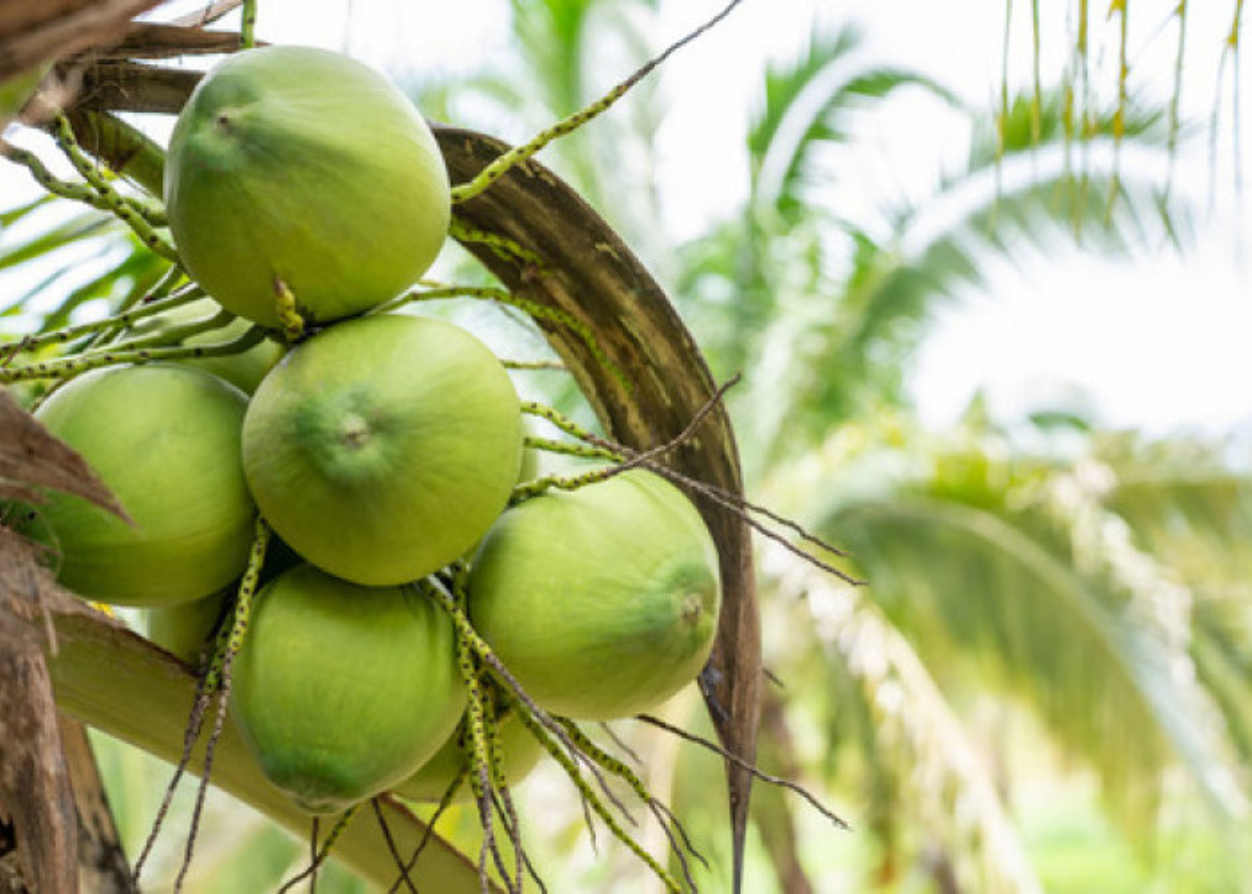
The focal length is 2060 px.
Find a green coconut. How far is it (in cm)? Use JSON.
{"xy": [304, 186], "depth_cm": 121.3}
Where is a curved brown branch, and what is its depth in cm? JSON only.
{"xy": [639, 406], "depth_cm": 147.7}
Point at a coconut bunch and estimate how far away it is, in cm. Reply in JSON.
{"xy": [360, 465], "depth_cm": 120.9}
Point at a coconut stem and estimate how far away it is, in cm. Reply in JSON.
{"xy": [224, 683], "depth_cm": 122.5}
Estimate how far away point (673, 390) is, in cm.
145.1
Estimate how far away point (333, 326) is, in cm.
126.6
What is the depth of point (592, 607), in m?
1.295
